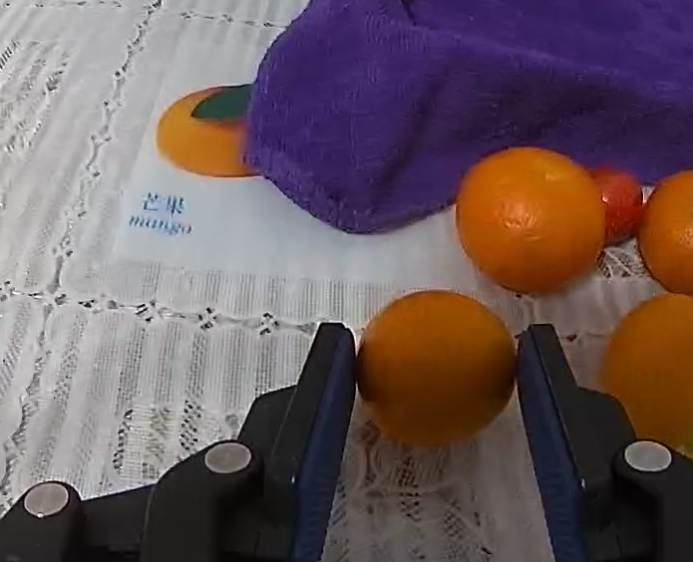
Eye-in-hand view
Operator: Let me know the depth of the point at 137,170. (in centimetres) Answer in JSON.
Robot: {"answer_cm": 16.5}
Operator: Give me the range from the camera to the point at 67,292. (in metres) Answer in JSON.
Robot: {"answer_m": 0.143}
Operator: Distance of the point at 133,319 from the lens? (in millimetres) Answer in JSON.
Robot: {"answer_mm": 142}
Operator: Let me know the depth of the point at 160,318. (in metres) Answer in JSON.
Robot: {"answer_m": 0.144}
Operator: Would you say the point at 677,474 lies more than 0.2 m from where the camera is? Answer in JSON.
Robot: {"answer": false}
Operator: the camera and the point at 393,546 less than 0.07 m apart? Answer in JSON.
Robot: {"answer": false}
